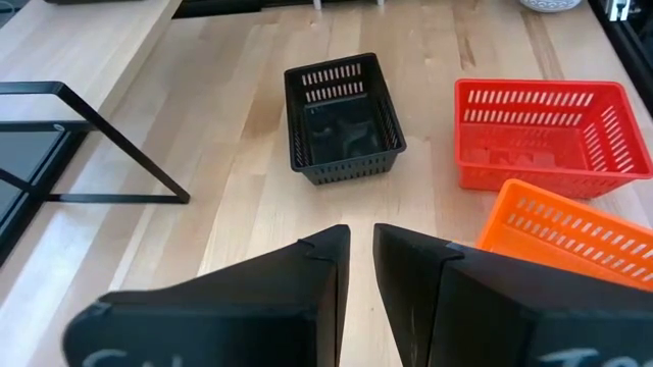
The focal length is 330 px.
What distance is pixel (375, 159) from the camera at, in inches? The camera is 13.0 inches from pixel (375, 159).
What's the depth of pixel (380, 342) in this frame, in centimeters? I'd say 28.0 centimeters.
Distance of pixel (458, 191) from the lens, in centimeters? 34.5 centimeters from the camera.
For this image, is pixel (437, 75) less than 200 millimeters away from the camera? No.
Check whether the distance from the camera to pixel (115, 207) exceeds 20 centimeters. Yes.
